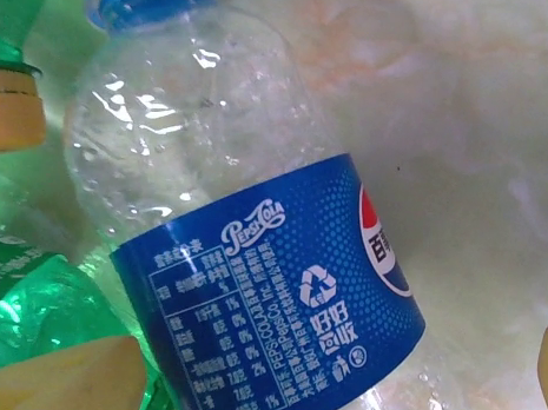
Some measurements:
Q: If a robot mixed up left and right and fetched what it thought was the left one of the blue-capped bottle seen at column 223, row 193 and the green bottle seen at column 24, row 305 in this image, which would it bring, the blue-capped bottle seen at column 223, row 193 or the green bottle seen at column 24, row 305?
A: The blue-capped bottle
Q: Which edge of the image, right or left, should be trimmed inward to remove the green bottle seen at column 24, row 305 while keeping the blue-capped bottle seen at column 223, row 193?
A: Left
